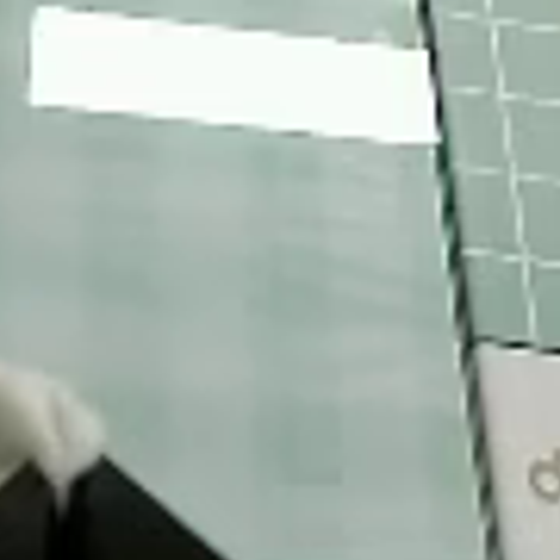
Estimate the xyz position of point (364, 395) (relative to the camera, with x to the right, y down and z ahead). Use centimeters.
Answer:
(3.7, 5.2, 66.5)

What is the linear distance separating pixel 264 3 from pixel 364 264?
6.15 inches

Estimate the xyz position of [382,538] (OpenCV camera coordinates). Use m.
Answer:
(0.043, 0.111, 0.638)

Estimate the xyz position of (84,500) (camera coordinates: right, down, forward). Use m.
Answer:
(-0.024, 0.028, 0.177)

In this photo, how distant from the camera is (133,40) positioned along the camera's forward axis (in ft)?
2.354

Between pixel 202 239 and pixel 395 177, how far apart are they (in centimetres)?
11.1

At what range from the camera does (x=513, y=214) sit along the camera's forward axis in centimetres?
73.7

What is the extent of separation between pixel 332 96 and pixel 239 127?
5.7 centimetres

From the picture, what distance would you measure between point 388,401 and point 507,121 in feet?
0.594

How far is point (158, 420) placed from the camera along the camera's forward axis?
0.628m

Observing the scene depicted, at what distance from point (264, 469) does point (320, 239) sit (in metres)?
0.122

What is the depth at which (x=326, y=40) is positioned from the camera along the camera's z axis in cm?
75.3

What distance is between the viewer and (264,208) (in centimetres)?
69.3

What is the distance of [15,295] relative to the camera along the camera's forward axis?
634 mm

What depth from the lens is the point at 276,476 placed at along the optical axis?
0.634 m

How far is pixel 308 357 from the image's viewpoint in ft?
2.176

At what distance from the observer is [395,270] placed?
0.700m

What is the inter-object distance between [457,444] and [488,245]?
109mm
